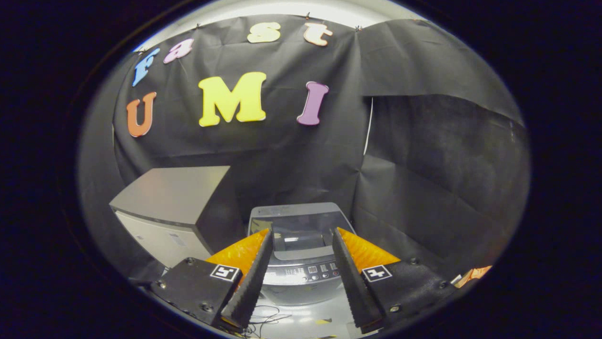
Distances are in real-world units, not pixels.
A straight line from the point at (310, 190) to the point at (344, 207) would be 27.0 centimeters long.
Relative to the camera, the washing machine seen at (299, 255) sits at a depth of 36.5 centimeters.
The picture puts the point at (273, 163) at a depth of 88.9 centimeters.
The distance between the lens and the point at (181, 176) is 38.0 centimeters.
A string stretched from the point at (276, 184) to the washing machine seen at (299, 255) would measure 63.2 centimeters.
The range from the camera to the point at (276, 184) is 95.5 centimeters.
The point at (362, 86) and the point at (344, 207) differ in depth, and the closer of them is the point at (362, 86).
